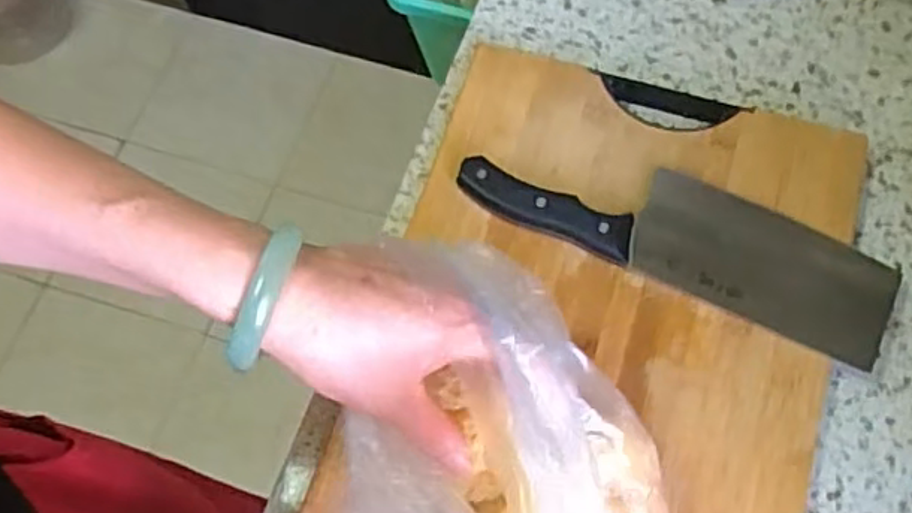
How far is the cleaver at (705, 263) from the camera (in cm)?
56.5
